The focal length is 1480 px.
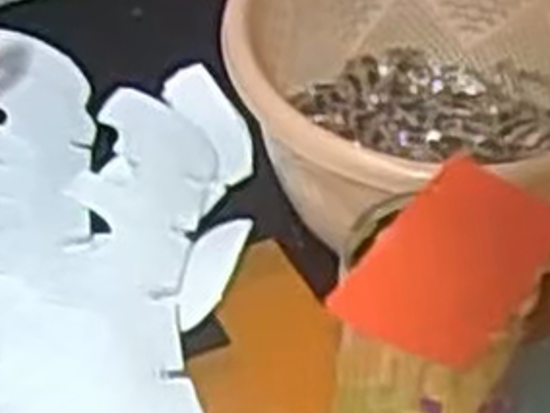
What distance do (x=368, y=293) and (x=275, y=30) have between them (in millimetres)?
201

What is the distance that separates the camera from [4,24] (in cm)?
70.7

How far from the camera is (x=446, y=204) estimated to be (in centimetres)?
48.7

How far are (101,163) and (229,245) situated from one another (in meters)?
0.072

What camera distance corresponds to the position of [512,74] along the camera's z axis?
66.9cm

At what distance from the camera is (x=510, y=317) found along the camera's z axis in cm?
46.2

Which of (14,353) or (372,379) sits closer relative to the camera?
(372,379)

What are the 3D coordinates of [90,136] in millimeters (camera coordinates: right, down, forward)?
(-84, -32, 668)

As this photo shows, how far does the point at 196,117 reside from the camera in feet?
2.193

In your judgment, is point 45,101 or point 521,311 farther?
point 45,101

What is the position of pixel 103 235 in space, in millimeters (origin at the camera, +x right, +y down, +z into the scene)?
(-72, 12, 622)

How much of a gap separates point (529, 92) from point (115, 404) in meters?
0.237

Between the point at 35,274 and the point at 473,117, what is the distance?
0.207 metres

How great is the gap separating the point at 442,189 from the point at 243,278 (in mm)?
148

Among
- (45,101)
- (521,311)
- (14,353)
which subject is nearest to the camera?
(521,311)

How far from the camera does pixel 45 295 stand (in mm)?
600

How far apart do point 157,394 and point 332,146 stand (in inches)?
4.83

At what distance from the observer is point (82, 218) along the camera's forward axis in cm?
62.7

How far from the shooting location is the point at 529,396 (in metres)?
0.585

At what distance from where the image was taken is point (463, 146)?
65.2 cm

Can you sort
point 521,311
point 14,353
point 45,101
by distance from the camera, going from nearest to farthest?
point 521,311 → point 14,353 → point 45,101

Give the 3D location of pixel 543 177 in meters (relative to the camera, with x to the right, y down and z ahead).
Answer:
(0.097, -0.010, 0.536)
